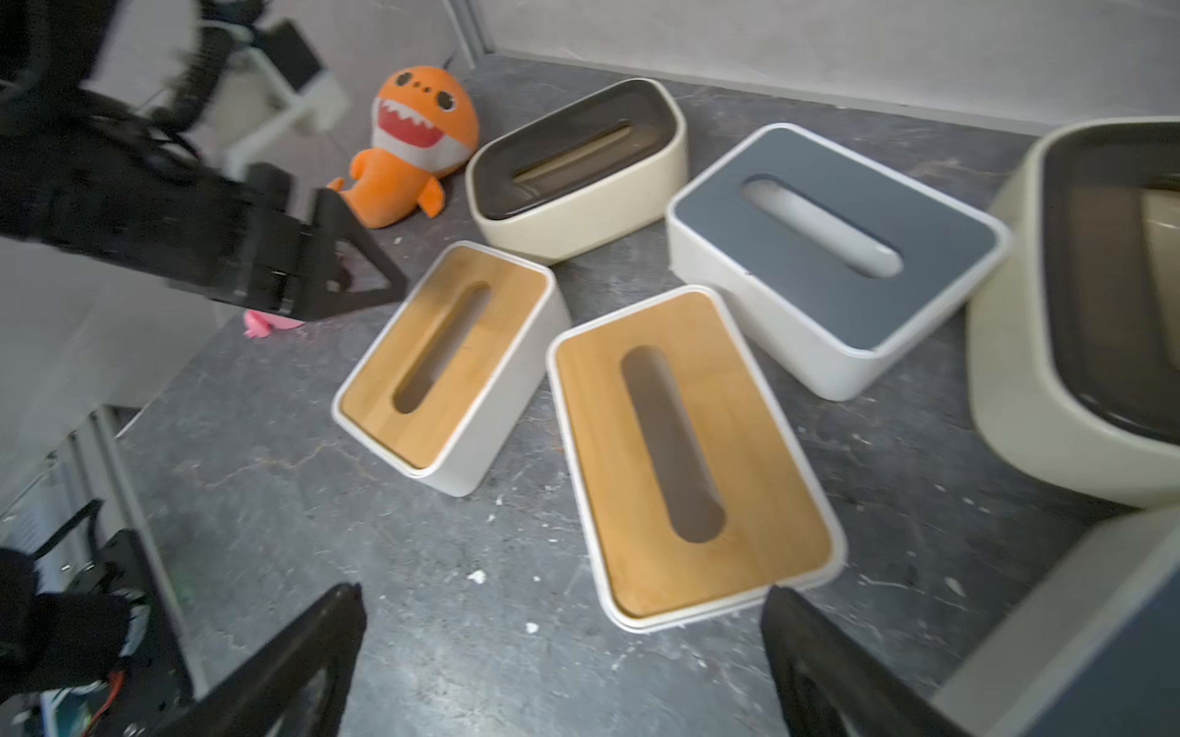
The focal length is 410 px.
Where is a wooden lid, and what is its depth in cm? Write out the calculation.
Pixel: (479, 363)
Opposite edges: (379, 441), (502, 257)
Size in pixels = sqrt((502 - 379)^2 + (441 - 257)^2) = 221 px
Actual size ≈ 16.9 cm
Distance from the camera = focal length * actual size / size in pixels = 410 * 16.9 / 221 = 31.4 cm
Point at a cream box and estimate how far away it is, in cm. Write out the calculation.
Pixel: (576, 230)
Opposite edges: (477, 225), (688, 128)
Size in pixels = sqrt((688 - 477)^2 + (225 - 128)^2) = 232 px
Actual size ≈ 19.4 cm
Distance from the camera = focal length * actual size / size in pixels = 410 * 19.4 / 232 = 34.3 cm
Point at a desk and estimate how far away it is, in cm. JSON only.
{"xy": [448, 639], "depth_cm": 28.6}
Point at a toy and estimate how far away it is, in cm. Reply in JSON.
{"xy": [389, 185], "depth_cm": 47.8}
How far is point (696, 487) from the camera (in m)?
0.24
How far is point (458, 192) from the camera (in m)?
0.51
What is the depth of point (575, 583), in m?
0.28
